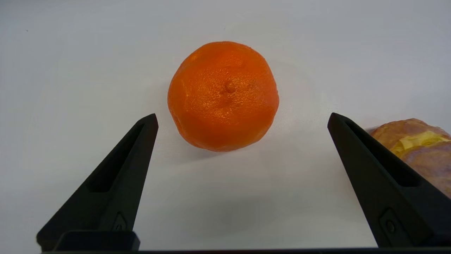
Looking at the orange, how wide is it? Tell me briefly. Just about 0.069 meters.
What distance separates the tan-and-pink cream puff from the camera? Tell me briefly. It's about 0.155 meters away.
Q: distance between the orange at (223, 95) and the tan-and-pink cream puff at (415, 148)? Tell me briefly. It's about 0.138 meters.
